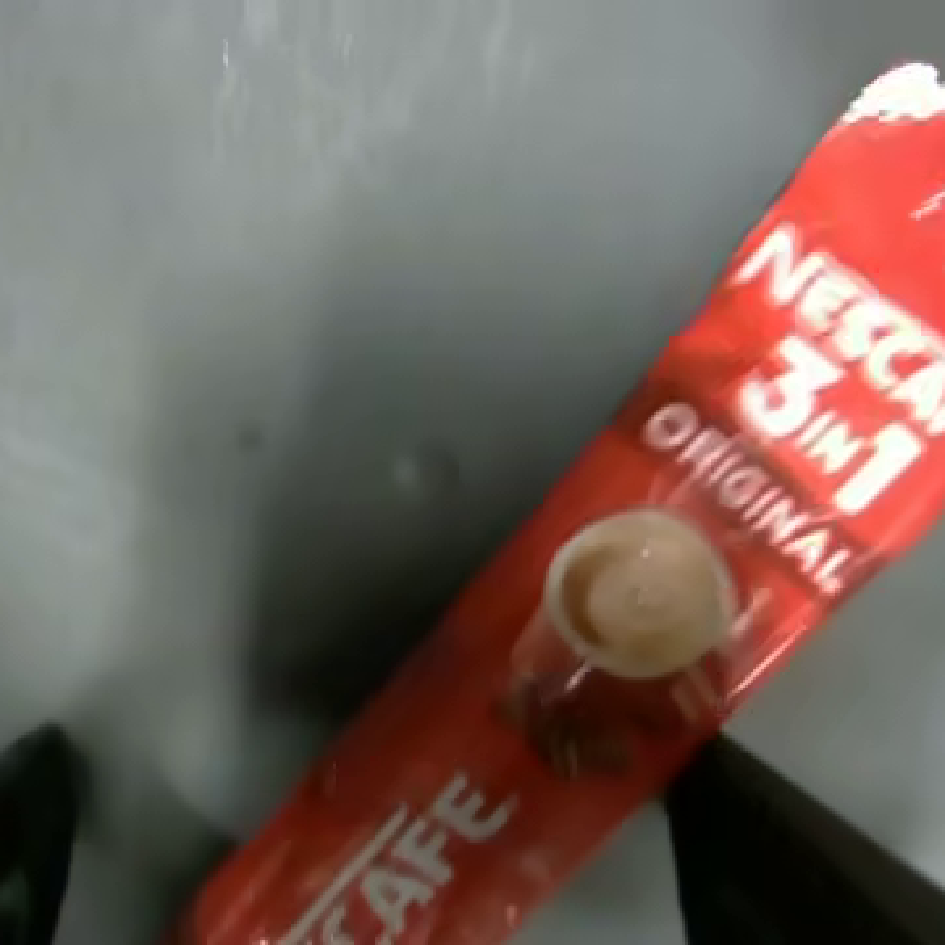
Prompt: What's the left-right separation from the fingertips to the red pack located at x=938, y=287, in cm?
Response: Right 5.3 cm.

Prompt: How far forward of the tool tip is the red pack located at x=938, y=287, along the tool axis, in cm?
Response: 0.8 cm.

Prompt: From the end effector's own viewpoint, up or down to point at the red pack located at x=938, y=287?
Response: Up.

